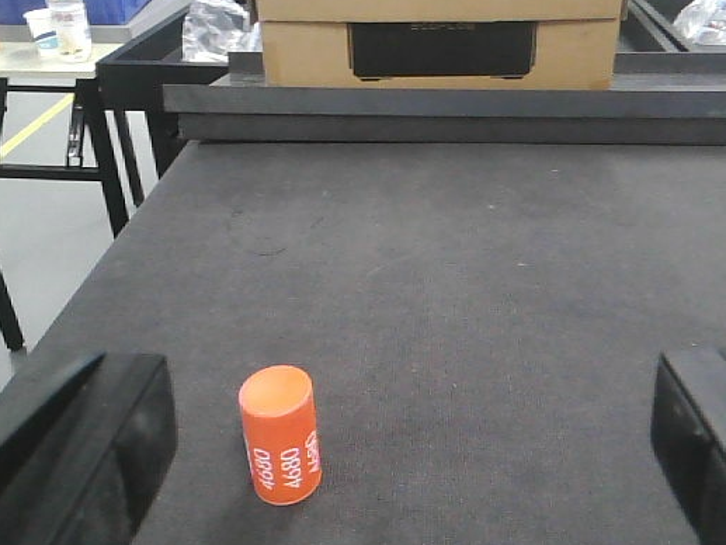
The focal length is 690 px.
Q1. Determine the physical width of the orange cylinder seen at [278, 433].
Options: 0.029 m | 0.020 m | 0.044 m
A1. 0.044 m

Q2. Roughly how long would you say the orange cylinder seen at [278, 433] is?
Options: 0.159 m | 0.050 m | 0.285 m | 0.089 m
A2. 0.089 m

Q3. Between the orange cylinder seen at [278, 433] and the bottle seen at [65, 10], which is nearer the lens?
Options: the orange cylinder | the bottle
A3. the orange cylinder

